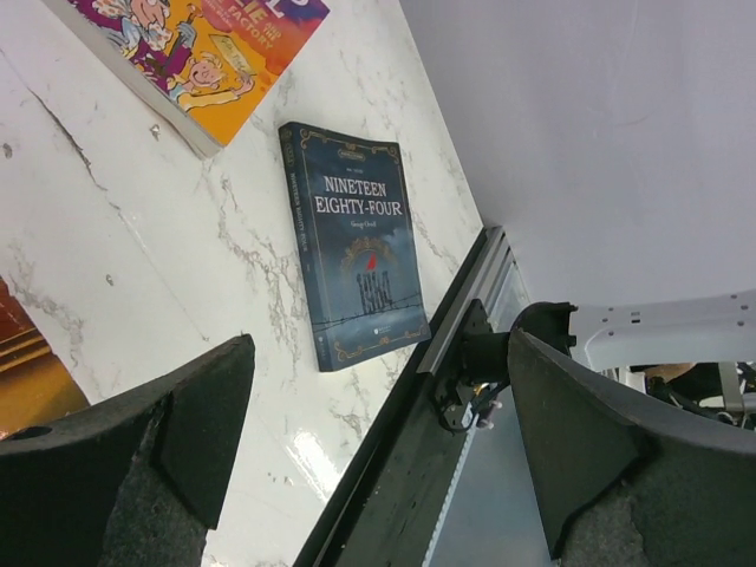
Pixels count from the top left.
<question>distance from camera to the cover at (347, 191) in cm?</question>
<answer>42.7cm</answer>
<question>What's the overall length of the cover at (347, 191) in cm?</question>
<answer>20.6cm</answer>
